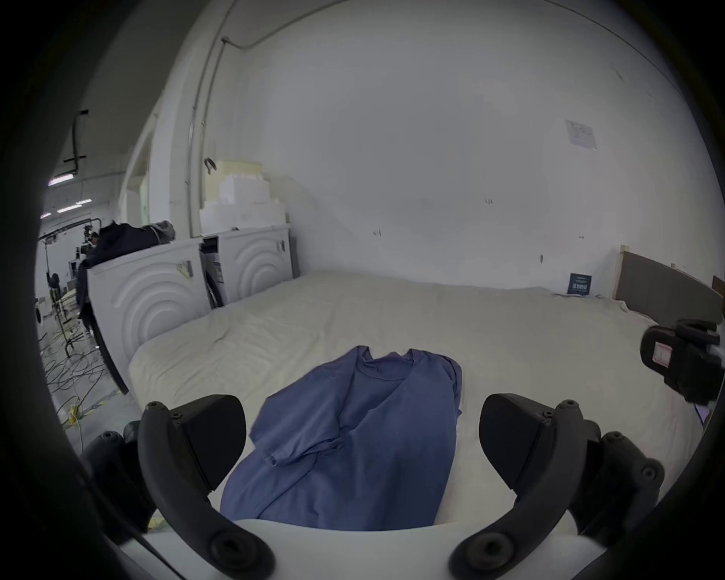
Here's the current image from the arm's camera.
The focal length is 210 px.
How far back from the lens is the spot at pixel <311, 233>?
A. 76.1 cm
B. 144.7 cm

B

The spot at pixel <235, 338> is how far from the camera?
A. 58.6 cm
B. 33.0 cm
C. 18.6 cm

A

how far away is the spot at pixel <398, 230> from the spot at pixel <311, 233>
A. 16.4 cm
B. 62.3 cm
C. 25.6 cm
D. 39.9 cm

B

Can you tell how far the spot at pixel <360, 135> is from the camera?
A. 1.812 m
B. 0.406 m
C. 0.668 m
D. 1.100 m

D

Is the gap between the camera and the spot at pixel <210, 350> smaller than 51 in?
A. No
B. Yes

B

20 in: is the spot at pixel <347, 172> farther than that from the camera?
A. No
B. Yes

B

